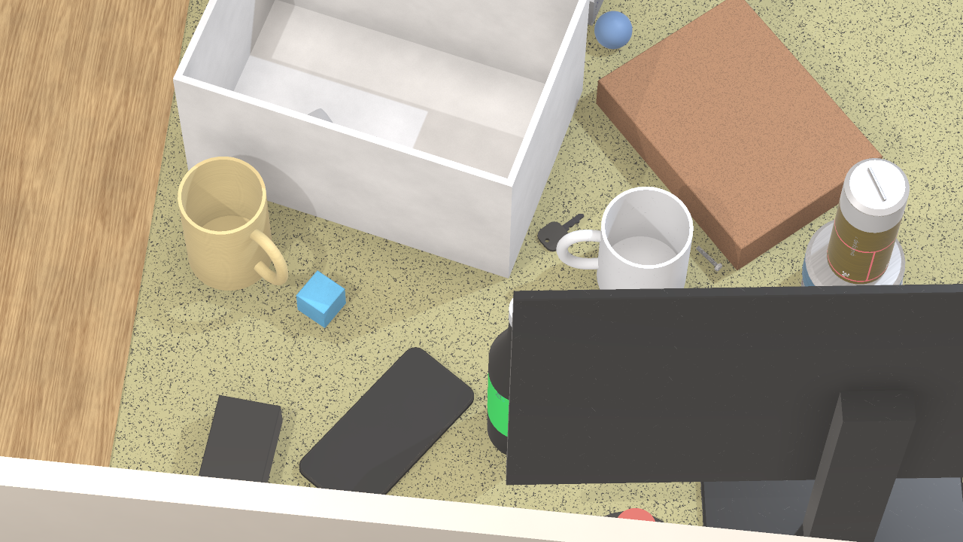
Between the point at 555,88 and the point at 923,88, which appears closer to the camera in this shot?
the point at 555,88

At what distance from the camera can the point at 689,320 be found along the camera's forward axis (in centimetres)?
212.5

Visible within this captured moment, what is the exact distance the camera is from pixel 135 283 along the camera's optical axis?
3.380m

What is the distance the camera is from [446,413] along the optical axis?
2.525 metres

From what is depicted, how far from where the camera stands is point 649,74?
263.4 centimetres

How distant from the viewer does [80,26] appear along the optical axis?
11.581ft

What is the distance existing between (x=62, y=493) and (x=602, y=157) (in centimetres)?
84.7

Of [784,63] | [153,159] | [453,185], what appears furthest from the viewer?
[153,159]

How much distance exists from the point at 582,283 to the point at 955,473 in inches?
15.13

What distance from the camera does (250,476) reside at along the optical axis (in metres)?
2.471

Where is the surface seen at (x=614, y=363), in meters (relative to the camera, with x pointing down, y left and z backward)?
(0.068, -0.098, -2.190)

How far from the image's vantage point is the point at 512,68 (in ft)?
8.765

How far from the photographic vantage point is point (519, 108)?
2663 millimetres

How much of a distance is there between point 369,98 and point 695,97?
0.958 ft

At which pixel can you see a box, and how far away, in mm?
(735, 129), 2610 mm

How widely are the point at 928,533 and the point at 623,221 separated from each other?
0.373m

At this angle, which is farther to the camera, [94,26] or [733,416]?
[94,26]

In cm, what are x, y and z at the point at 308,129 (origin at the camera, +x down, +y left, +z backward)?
(-11.7, 14.4, -247.6)
